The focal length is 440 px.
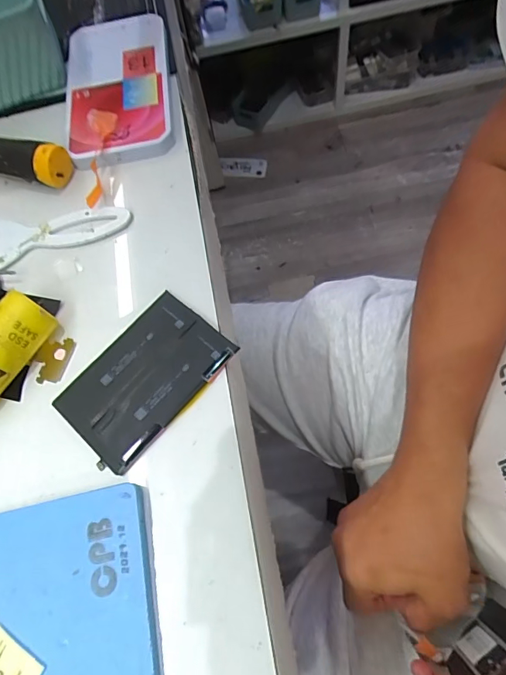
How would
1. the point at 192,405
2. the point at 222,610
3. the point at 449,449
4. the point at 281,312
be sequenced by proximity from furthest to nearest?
1. the point at 281,312
2. the point at 449,449
3. the point at 192,405
4. the point at 222,610

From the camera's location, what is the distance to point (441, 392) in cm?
30.9

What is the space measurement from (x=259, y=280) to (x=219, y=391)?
0.978 meters

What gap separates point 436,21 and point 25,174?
1618mm

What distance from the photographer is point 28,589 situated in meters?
0.232

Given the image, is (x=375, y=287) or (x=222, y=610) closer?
(x=222, y=610)

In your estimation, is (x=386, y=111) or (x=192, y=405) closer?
(x=192, y=405)

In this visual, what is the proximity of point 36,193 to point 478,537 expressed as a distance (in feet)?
1.427

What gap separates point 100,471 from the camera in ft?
0.860

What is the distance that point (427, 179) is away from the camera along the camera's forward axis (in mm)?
1283

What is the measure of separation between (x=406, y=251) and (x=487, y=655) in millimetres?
1045

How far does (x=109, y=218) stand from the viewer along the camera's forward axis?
34.0cm

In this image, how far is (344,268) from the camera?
1214mm

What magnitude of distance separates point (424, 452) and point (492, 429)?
0.046 metres

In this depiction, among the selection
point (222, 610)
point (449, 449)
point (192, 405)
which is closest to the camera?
point (222, 610)

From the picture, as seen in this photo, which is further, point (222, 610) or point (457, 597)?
point (457, 597)

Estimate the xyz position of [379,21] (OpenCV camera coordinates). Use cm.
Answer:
(39.1, -97.7, 135.6)

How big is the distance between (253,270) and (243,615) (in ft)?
3.544

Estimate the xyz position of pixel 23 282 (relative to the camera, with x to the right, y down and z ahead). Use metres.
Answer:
(-0.172, -0.041, 0.327)

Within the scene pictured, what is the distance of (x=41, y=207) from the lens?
0.364 metres

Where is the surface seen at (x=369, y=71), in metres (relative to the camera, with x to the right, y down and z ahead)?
(0.377, -0.864, 1.420)

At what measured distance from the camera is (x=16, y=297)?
0.281m

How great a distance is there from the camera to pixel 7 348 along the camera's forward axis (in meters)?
0.272
